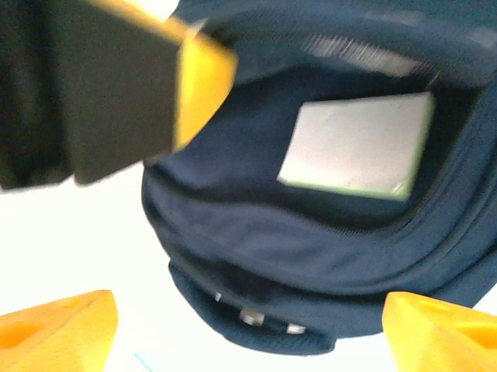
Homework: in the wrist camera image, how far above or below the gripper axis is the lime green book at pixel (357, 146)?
up: 2cm
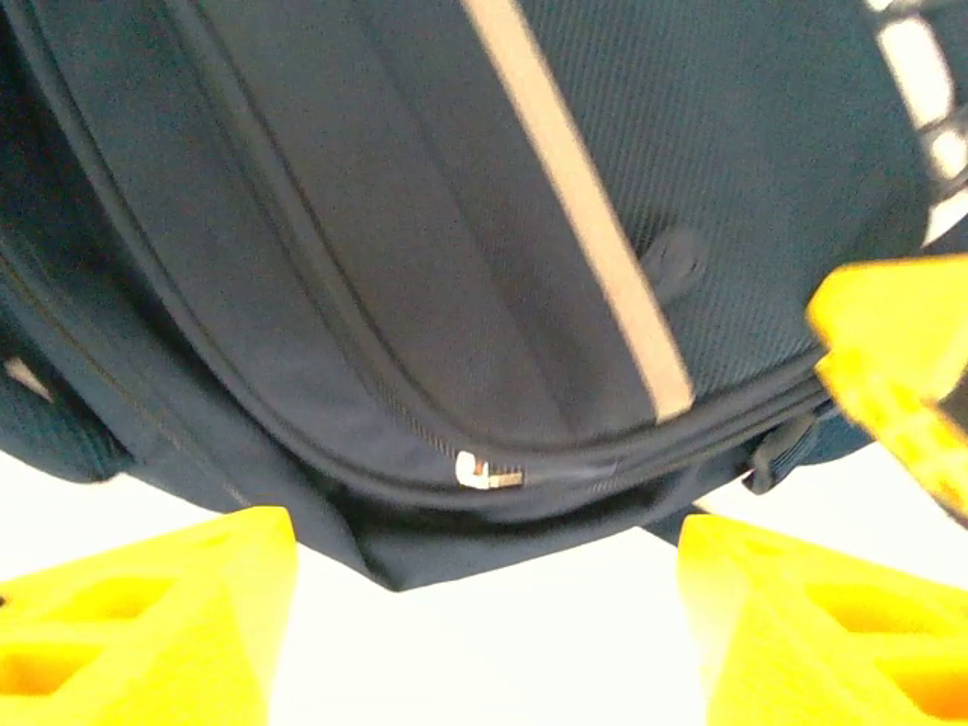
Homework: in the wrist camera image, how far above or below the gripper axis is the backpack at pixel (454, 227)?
up: 4cm
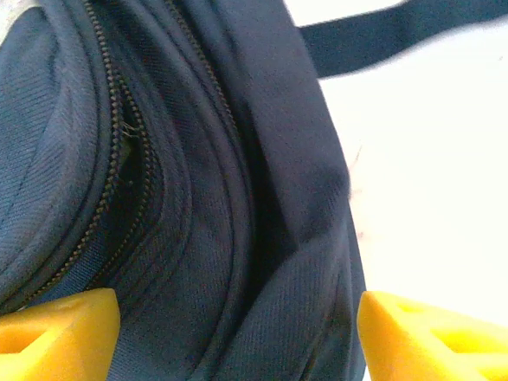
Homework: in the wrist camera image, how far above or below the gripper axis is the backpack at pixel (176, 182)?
up: 3cm
